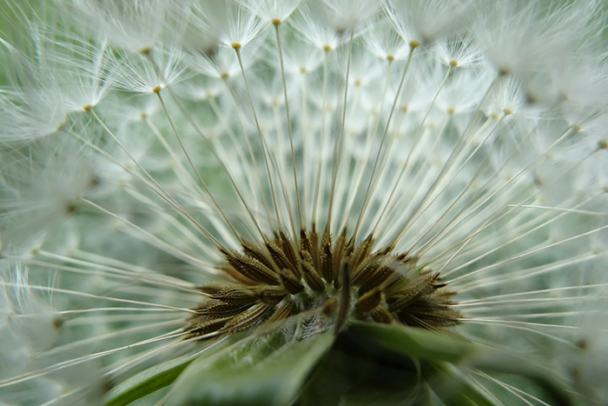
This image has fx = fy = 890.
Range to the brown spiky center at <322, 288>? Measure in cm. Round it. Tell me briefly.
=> The depth of the brown spiky center at <322, 288> is 5 centimeters.
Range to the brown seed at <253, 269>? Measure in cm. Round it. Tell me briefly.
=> The depth of the brown seed at <253, 269> is 5 centimeters.
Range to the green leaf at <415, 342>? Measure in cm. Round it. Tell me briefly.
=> The depth of the green leaf at <415, 342> is 4 centimeters.
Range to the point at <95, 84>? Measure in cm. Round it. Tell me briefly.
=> The depth of the point at <95, 84> is 5 centimeters.
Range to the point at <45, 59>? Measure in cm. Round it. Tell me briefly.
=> The depth of the point at <45, 59> is 5 centimeters.
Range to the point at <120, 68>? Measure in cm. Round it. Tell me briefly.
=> The depth of the point at <120, 68> is 5 centimeters.
